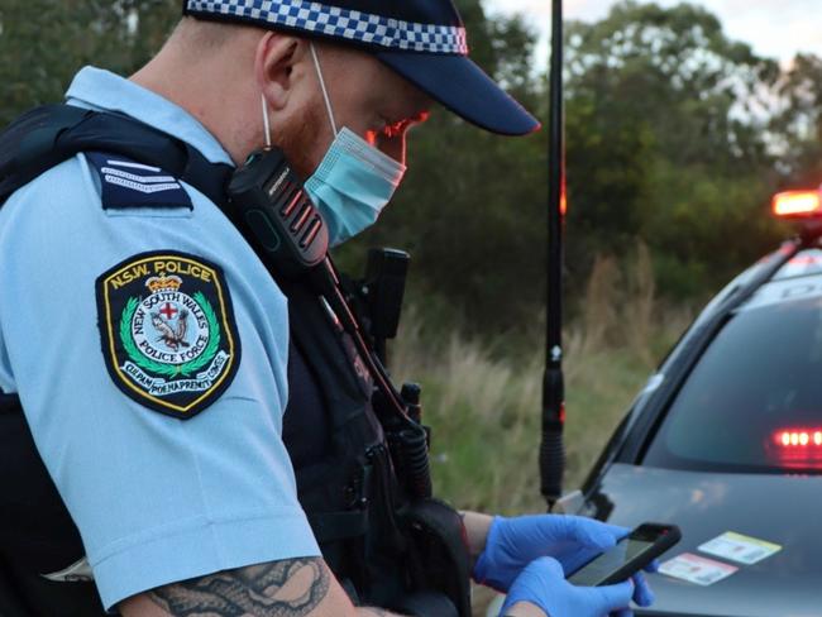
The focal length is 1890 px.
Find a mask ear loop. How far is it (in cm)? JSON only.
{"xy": [324, 90], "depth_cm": 137.4}
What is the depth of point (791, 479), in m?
2.075
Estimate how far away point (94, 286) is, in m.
1.197
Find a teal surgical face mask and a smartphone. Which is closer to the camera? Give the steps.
Teal surgical face mask: pixel (349, 177), depth ~ 147.6 cm
Smartphone: pixel (627, 555), depth ~ 162.3 cm
Comparison: 147.6 < 162.3
Closer to the camera: teal surgical face mask
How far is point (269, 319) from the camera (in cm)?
126.8
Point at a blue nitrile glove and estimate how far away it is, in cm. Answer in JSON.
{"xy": [548, 543], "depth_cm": 172.7}
